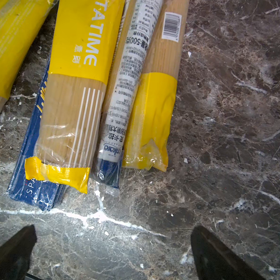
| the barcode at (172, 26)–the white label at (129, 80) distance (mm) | 102 |
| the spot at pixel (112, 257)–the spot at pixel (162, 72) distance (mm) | 260 |
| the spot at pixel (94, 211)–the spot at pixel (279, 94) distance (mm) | 329 |
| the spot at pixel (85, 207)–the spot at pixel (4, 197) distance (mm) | 128 |
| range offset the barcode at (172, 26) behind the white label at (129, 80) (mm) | 34 |
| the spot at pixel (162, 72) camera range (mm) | 227 |
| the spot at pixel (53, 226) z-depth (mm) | 217 |
